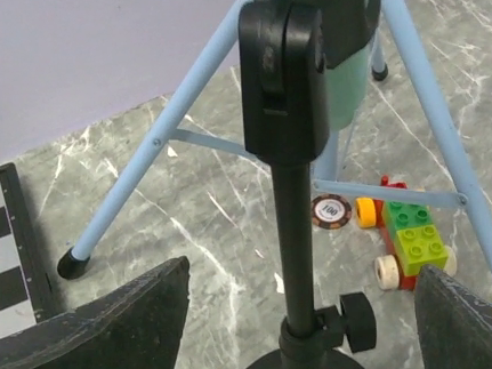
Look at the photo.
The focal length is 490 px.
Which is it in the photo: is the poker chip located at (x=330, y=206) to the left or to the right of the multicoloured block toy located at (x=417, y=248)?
Left.
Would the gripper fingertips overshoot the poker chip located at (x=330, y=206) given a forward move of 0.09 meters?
No.
